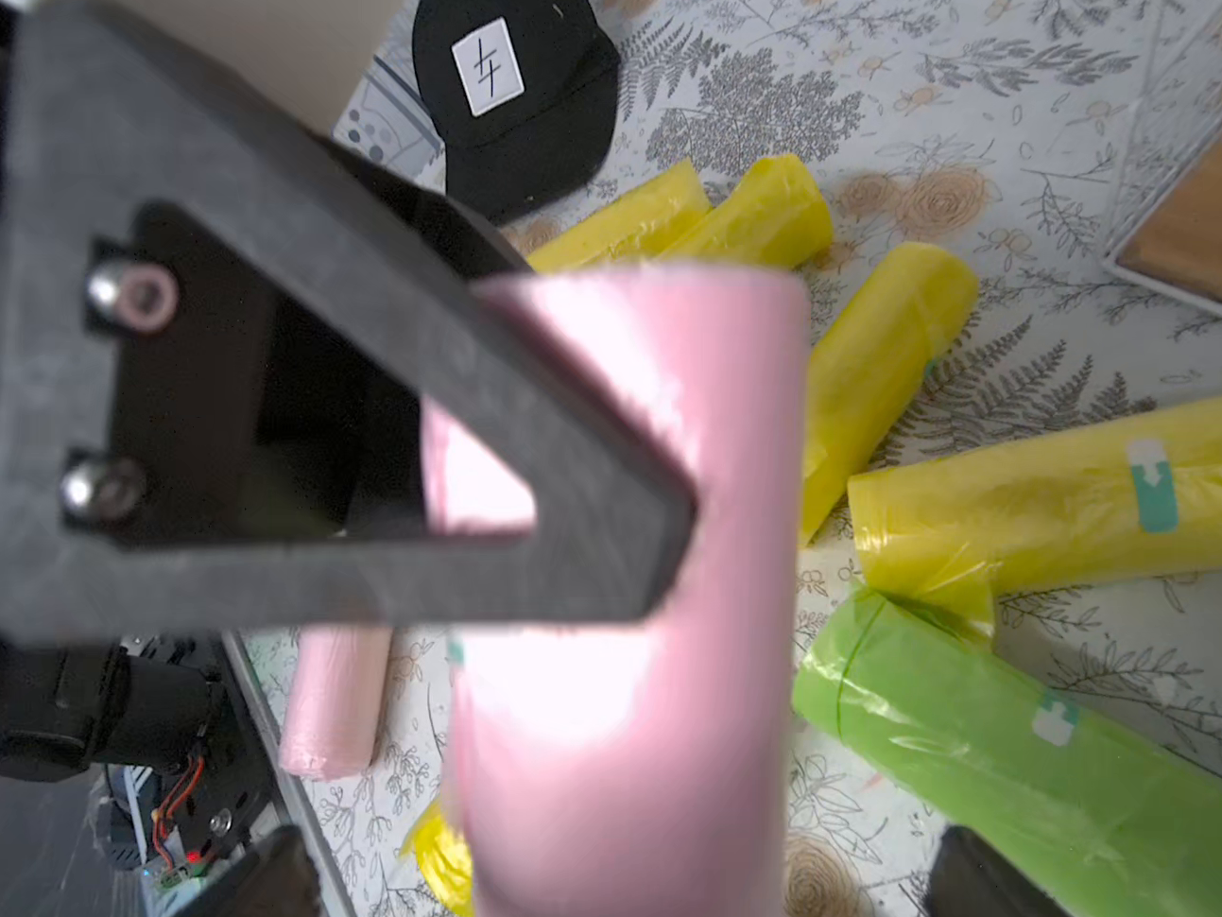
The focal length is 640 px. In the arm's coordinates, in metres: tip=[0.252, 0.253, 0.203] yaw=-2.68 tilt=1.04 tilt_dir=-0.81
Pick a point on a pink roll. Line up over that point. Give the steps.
Pink roll: at (625, 718)
Where the gripper would land: (624, 861)
Offset right in the image ~ 0.013 m
Offset up in the image ~ 0.013 m
Image right, in the arm's axes = (cos(yaw), sin(yaw)) = (cos(-2.68), sin(-2.68)) = (-0.895, -0.445)
Image up, in the arm's axes = (-sin(yaw), cos(yaw)) = (0.445, -0.895)
Move = offset right * image right + offset up * image up = 0.013 * (-0.895, -0.445) + 0.013 * (0.445, -0.895) = (-0.006, -0.017) m
New position = tip + move = (0.252, 0.253) + (-0.006, -0.017) = (0.246, 0.236) m
Distance to move = sqrt((-0.006)**2 + (-0.017)**2) = 0.018 m
Lined up before moving (within 0.02 m)? 0.018 < 0.02, so yes
